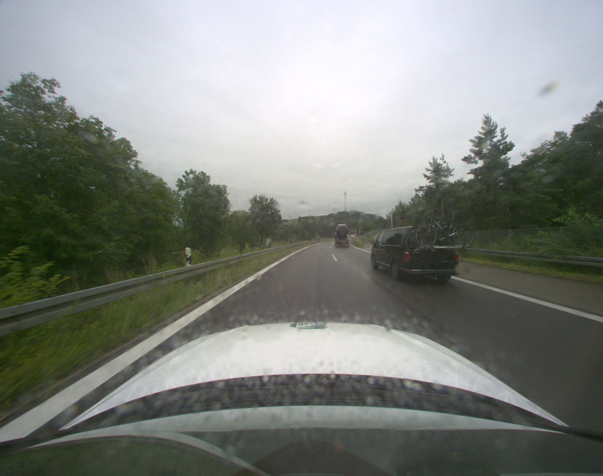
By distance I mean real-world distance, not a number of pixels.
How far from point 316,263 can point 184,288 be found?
828 centimetres

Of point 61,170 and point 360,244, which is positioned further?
point 360,244

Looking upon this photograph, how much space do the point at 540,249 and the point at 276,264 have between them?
40.2ft

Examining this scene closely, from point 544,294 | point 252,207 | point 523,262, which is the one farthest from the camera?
point 252,207

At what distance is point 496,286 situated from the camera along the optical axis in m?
6.85

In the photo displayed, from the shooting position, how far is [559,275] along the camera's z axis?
27.5ft

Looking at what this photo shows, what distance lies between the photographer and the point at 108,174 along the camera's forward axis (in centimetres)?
891

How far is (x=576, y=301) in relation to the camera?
5.27 m

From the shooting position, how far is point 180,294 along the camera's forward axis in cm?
551

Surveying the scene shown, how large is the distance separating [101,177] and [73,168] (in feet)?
3.12

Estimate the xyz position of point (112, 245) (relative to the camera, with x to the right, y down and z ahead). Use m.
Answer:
(-7.59, 0.32, 8.88)

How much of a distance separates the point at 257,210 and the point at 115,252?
2744 cm

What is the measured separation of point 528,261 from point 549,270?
5.25ft

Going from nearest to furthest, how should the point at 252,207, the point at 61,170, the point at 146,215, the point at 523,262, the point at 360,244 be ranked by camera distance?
the point at 61,170, the point at 523,262, the point at 146,215, the point at 252,207, the point at 360,244

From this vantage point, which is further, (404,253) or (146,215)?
(146,215)

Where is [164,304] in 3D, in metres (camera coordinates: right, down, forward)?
(-2.89, 1.37, 4.60)

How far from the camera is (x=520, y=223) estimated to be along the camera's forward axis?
19.1 m

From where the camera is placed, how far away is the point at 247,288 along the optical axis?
6843 millimetres

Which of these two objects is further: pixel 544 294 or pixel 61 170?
pixel 61 170

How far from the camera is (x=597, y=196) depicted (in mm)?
13004

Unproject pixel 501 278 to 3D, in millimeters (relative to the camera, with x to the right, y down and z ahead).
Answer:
(7195, 1510, 8284)

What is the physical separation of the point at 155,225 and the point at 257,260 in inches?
372

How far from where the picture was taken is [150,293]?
15.9ft
